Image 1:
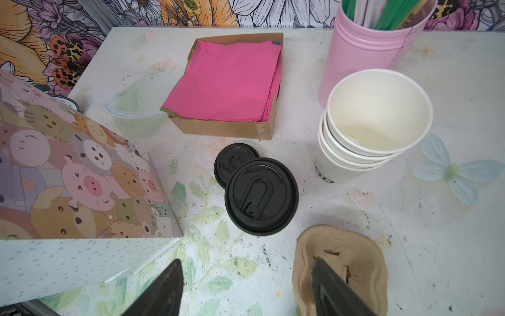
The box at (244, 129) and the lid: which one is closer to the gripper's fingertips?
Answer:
The lid.
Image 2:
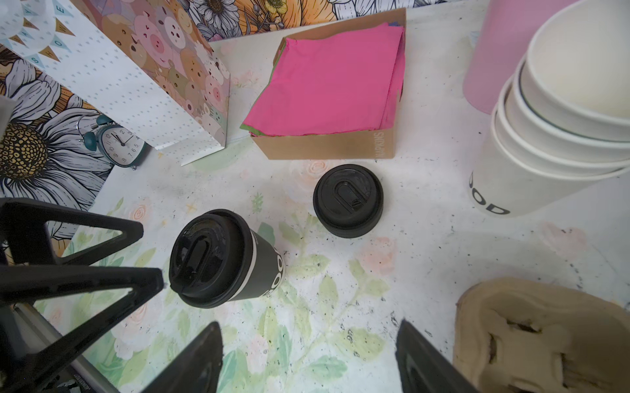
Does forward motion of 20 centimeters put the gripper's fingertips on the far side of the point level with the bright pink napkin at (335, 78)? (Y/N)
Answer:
N.
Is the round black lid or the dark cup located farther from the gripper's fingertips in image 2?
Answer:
The round black lid.
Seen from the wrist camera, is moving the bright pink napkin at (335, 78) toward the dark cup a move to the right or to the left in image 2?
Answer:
Left.
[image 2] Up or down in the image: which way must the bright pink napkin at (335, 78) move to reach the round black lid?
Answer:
Down.
